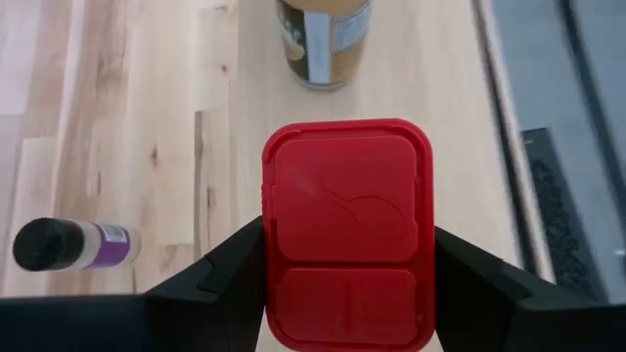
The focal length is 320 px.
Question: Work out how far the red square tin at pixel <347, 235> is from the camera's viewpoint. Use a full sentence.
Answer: Seen from the camera, the red square tin at pixel <347, 235> lies at a depth of 8.5 centimeters.

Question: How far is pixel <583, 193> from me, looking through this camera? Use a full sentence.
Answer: Along the camera's viewing axis, pixel <583, 193> is 120.7 centimeters out.

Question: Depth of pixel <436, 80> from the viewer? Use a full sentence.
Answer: Relative to the camera, pixel <436, 80> sits at a depth of 24.8 centimeters.

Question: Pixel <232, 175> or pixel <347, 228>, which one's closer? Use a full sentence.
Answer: Comparing pixel <347, 228> with pixel <232, 175>, the nearer to the camera is pixel <347, 228>.

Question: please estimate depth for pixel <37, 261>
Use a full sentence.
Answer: The range from the camera to pixel <37, 261> is 25.7 centimeters.

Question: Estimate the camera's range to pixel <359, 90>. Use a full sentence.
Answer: The z-distance from the camera to pixel <359, 90> is 24.8 centimeters.

